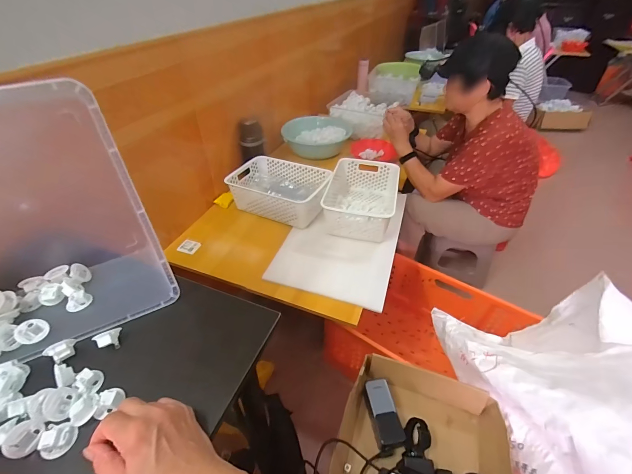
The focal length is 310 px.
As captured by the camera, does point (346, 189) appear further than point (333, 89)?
No

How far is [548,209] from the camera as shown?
1.77 meters

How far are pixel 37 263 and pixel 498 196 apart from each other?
1229mm

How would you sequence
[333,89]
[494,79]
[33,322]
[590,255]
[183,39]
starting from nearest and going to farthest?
[33,322], [183,39], [494,79], [590,255], [333,89]

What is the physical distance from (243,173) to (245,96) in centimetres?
27.0

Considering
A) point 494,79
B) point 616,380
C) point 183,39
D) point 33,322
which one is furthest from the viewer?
point 494,79

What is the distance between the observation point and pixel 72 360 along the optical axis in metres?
0.38

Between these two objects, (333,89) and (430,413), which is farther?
(333,89)

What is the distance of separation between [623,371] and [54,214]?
1.05 metres

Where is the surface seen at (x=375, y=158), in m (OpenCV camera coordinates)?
(0.250, -0.331, 1.297)

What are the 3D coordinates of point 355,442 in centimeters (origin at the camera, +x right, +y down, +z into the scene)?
(8.4, 43.5, 65.3)

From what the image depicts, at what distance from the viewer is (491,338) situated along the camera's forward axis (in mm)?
761

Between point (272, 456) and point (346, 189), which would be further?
point (346, 189)

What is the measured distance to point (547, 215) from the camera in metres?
1.76

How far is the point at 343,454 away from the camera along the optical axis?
63.2 centimetres

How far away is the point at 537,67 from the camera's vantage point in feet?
5.15

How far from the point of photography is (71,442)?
0.32 m

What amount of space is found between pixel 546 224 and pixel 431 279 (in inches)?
44.40

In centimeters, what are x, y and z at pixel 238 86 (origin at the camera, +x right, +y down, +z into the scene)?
(-25.2, -49.0, 100.6)

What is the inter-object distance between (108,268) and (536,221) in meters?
2.05

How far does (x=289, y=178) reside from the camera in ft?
3.39

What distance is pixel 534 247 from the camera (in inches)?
69.16

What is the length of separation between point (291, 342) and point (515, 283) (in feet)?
4.53
